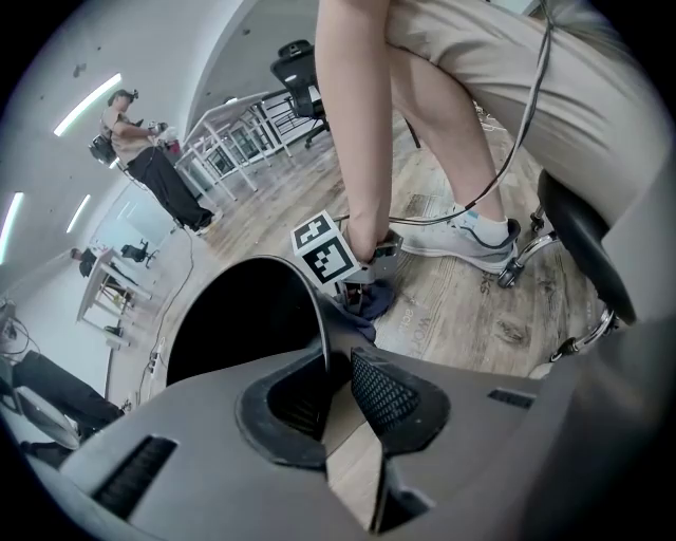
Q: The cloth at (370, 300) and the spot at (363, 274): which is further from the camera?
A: Farther: the cloth at (370, 300)
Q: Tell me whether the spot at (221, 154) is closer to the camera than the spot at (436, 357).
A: no
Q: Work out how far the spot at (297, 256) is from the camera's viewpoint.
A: Roughly 19.9 centimeters.
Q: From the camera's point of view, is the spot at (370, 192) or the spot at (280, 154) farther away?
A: The more distant is the spot at (280, 154).
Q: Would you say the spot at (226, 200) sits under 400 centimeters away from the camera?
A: yes
